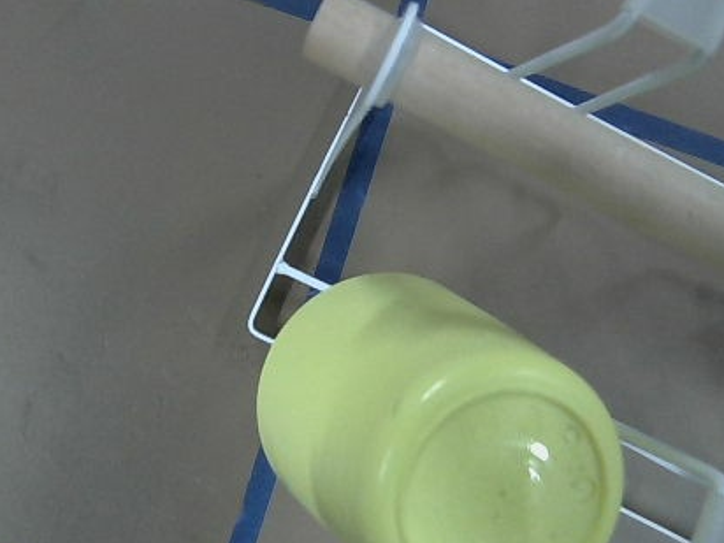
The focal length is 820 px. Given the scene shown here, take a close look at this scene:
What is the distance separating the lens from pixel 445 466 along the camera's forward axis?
0.513 ft

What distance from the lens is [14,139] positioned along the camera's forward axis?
11.90 inches

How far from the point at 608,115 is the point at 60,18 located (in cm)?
21.2

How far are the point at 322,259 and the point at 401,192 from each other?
4.0 centimetres

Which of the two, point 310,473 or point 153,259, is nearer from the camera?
point 310,473

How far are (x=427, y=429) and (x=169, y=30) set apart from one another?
0.700ft

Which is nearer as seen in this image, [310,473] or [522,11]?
[310,473]

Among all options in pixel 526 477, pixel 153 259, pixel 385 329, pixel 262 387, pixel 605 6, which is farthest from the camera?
pixel 605 6

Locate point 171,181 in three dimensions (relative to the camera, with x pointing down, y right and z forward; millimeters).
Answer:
(-34, -72, 308)

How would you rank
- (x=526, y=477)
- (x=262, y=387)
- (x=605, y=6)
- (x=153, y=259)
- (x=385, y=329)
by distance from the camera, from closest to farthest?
(x=526, y=477) < (x=385, y=329) < (x=262, y=387) < (x=153, y=259) < (x=605, y=6)

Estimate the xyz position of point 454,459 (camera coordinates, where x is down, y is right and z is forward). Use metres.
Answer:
(0.036, 0.018, 0.157)

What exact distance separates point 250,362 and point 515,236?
0.113 m

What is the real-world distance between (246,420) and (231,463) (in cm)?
1.7

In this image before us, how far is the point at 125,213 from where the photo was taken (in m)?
0.306

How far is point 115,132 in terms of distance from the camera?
0.306 metres

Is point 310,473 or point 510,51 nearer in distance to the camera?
point 310,473

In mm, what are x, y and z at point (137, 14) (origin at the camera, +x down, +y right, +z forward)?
(-96, -84, 308)

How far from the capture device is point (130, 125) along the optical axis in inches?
12.08

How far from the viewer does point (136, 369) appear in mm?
305

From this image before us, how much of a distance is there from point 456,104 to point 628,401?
215 mm

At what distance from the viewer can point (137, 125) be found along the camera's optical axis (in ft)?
1.008

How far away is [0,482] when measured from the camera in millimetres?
298

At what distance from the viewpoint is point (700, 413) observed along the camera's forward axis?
0.326 meters
